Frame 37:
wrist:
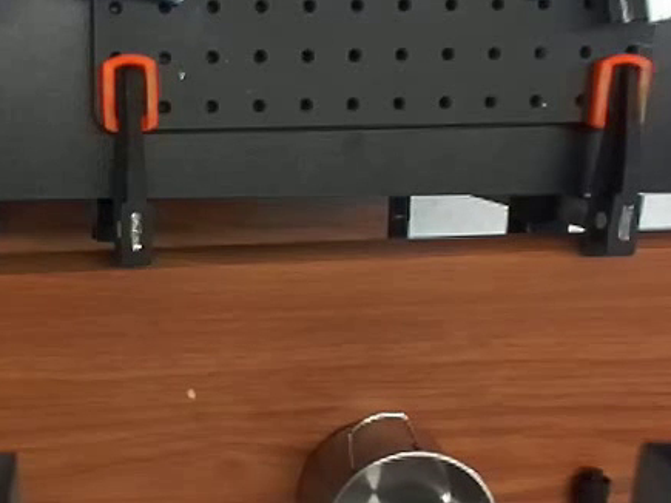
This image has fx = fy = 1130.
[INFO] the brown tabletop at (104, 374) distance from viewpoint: 24.6 in
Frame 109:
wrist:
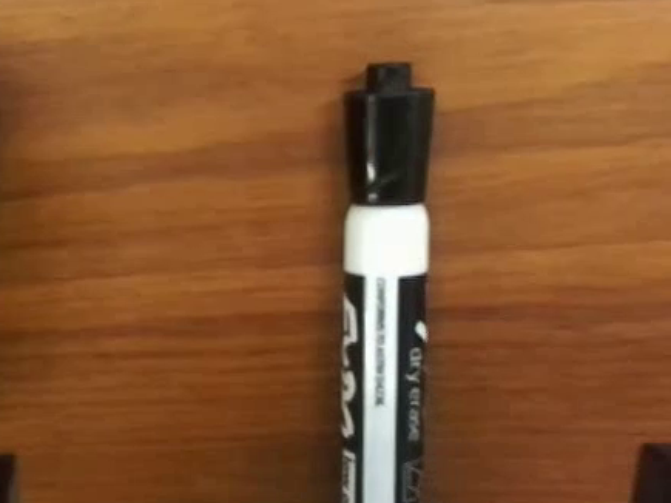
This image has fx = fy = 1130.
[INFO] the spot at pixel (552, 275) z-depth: 10.9 in
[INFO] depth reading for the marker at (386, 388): 10.3 in
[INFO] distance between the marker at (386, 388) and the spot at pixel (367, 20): 3.3 in
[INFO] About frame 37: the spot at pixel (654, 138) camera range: 27.5 in
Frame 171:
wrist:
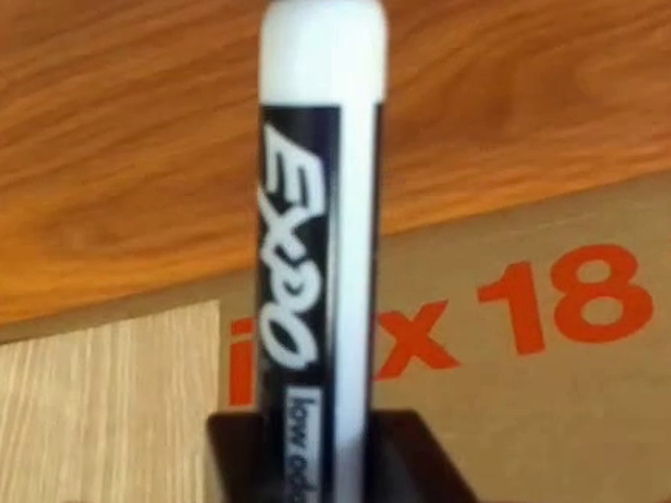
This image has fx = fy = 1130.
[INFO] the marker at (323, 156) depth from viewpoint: 6.0 in
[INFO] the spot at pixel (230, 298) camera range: 13.6 in
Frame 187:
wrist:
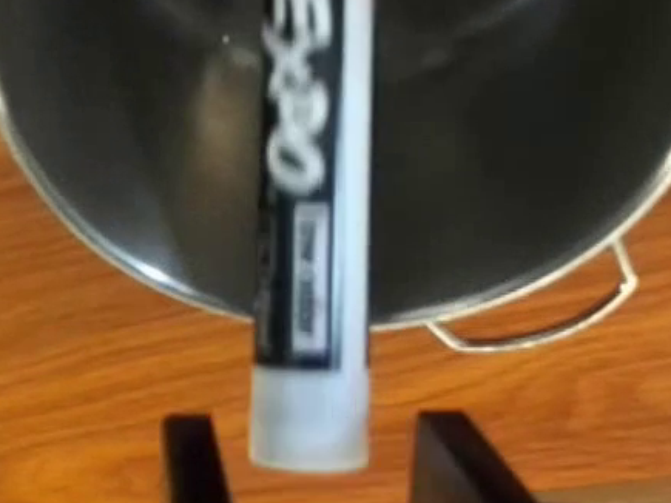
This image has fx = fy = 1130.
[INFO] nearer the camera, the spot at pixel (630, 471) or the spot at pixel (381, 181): the spot at pixel (381, 181)
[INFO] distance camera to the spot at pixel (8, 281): 11.3 in
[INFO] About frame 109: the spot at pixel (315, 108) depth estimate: 10.5 in
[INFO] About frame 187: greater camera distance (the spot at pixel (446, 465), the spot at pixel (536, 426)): the spot at pixel (536, 426)
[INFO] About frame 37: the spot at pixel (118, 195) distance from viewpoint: 23.6 in
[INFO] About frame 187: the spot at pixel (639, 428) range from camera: 12.9 in
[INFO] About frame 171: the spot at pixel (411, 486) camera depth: 5.8 in
